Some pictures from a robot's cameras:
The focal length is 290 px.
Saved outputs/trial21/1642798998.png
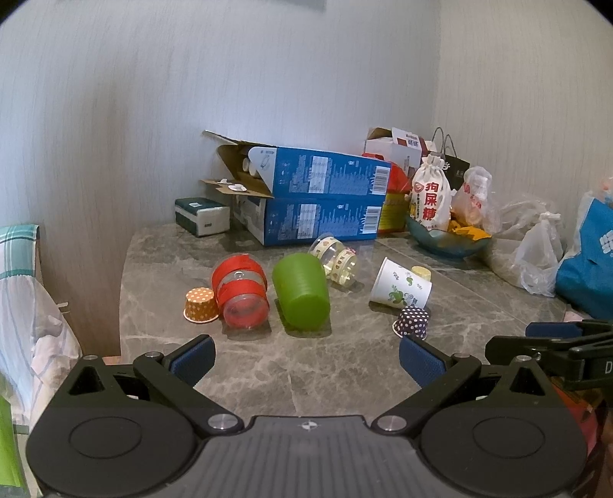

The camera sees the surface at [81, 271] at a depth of 0.593 m.
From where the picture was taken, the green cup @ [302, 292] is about 0.327 m away.
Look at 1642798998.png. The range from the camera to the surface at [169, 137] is 0.597 m.
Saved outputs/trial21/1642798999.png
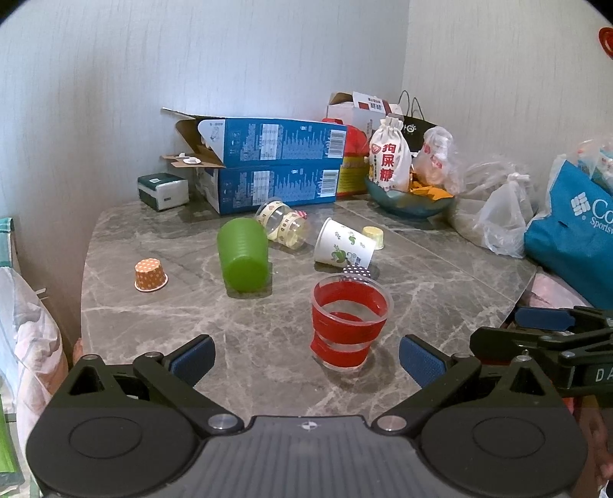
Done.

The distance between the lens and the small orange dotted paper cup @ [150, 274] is 0.332 m.
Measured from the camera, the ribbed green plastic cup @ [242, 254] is 0.332 m away.
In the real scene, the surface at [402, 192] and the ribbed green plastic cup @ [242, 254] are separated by 0.416 m, point to point.
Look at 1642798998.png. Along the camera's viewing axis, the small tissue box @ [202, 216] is 0.586 m out.
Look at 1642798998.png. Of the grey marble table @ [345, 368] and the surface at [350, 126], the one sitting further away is the surface at [350, 126].
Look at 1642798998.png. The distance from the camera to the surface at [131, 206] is 0.614 m.
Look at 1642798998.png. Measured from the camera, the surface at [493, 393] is 0.062 m away.
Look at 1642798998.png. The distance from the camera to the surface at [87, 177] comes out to 0.518 m.
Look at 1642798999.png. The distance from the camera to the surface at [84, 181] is 0.541 m.
